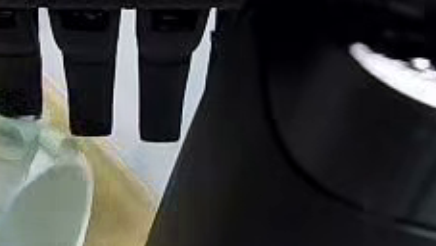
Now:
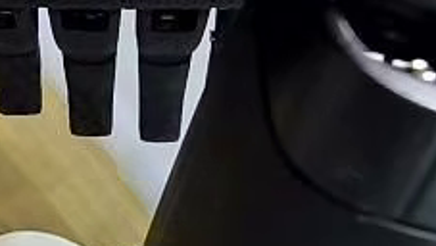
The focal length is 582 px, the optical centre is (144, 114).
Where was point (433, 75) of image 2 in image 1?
on the gripper
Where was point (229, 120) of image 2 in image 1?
on the gripper
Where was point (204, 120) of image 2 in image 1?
on the gripper
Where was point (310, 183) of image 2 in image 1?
on the gripper
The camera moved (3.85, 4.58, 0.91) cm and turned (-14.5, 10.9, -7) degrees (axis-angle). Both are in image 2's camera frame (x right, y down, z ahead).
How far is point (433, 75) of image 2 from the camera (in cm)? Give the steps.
In image 1: it moves with the camera, so can't triangulate
Estimated depth ≈ 5.4 cm
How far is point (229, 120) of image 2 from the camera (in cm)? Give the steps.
In image 1: it moves with the camera, so can't triangulate
Estimated depth ≈ 6.3 cm
